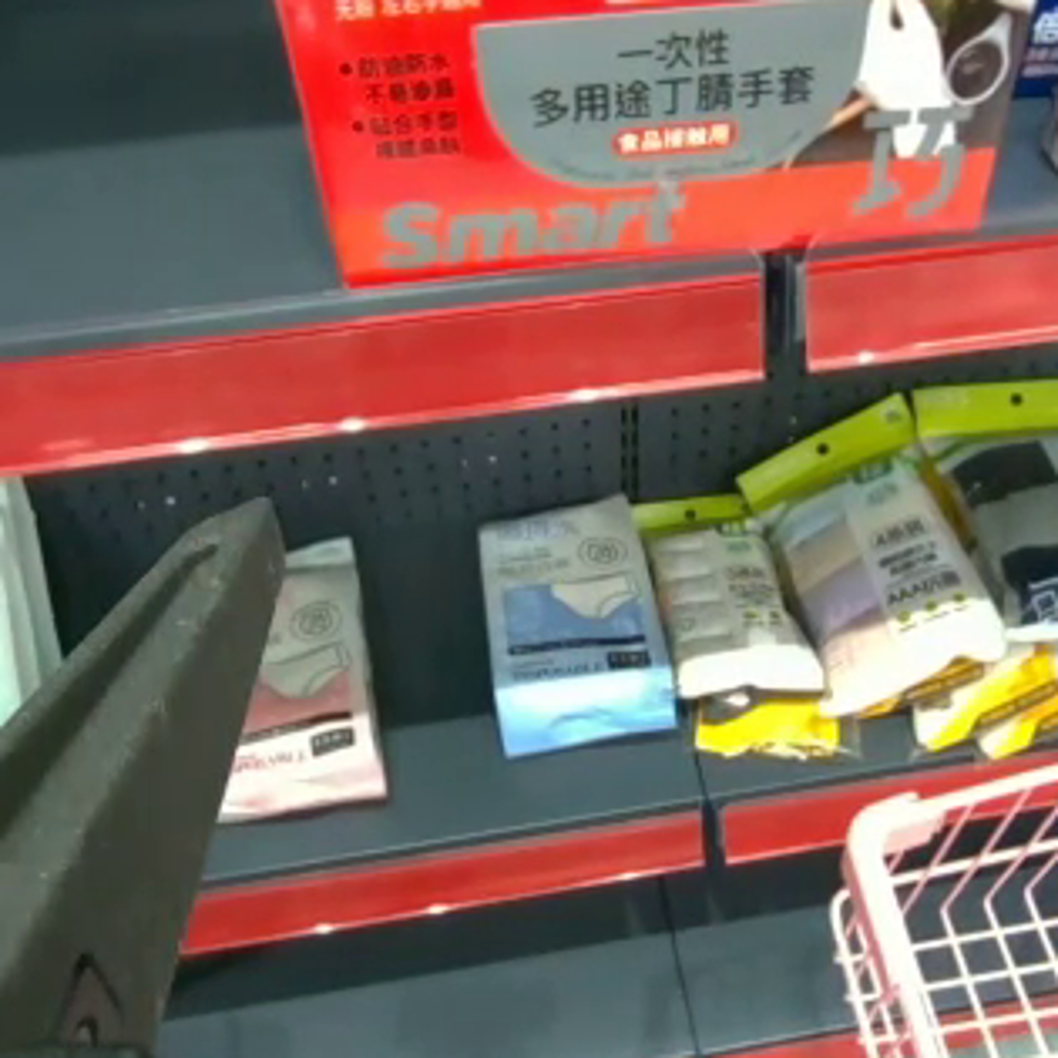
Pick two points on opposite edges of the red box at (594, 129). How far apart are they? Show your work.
True size: about 22.4 cm
Endpoints: (310, 129), (1002, 129)
Apparent size = 1002 - 310 = 692 px
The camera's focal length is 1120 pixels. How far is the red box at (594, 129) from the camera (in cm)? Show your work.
Depth = focal length * true size / apparent size = 1120 * 22.4 / 692 = 36.3 cm
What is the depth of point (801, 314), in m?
0.398
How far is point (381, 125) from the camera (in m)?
0.341
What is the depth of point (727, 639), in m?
0.745
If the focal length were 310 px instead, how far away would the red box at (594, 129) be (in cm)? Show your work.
Depth = focal length * true size / apparent size = 310 * 22.4 / 692 = 10.0 cm
